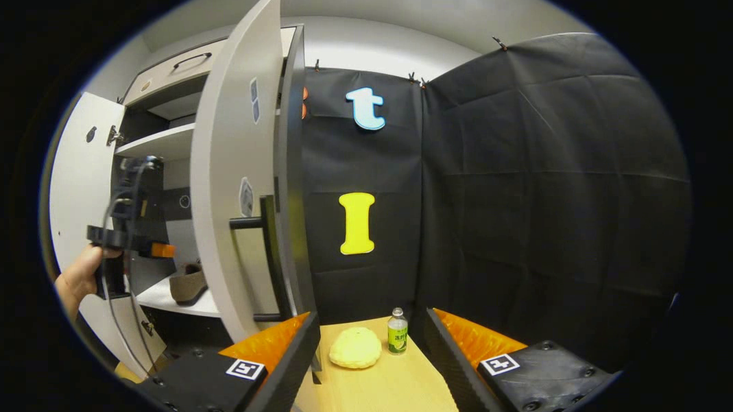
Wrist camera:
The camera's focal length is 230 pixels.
I want to know how far the green label at (x=397, y=332) is from the camera. In inches, please.
Answer: Roughly 24.6 in.
Looking at this photo, what's the depth of the point at (x=385, y=80) in inches?
Answer: Roughly 45.4 in.
Is the point at (x=470, y=316) less than 80 in out from the lens?
Answer: Yes.
Estimate the distance that separates the green label at (x=397, y=332) and the dark bar handle at (x=272, y=256). In inches, please.
Answer: Roughly 26.3 in.
Am I right that the point at (x=239, y=151) is closer to the camera than the dark bar handle at (x=272, y=256), or not?
Answer: No.
